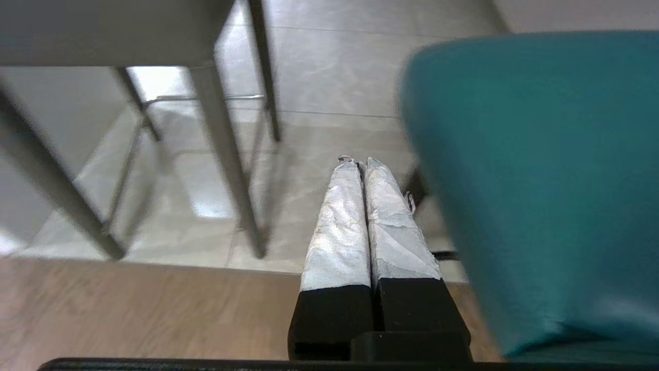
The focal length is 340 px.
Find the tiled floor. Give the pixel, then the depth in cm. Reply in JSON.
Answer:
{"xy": [318, 78], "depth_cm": 133.1}

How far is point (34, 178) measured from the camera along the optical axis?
570 mm

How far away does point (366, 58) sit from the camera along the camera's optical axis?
1.434 meters

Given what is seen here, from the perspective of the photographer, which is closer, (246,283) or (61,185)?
(61,185)

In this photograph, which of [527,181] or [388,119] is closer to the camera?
[527,181]

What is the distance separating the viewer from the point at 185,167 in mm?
1018

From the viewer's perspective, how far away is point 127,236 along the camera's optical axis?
0.865 m

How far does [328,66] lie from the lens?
1.385 metres

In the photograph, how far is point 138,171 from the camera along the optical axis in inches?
39.43

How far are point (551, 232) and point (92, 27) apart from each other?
0.490 m

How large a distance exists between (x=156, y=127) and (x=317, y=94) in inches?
22.59

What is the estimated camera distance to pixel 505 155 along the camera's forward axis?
0.238m

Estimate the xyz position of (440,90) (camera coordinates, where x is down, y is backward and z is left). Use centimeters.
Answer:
(-8.9, -30.0, -10.0)

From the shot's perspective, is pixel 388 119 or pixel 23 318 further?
pixel 388 119

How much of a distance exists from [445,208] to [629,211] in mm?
110

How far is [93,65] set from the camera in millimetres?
415

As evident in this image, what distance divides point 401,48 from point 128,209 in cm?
125.5

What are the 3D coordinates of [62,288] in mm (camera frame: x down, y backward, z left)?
(234, -778, 631)
